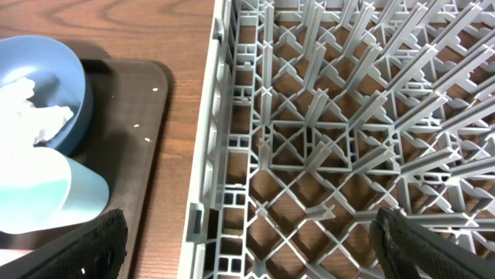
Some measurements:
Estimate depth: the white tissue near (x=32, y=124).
Estimated at 11.7 in.

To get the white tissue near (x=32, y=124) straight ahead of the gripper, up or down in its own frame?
It's down.

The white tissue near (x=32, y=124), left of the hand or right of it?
Left!

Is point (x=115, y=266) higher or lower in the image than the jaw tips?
Point (x=115, y=266) is lower in the image.

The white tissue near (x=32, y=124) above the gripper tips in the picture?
Yes.

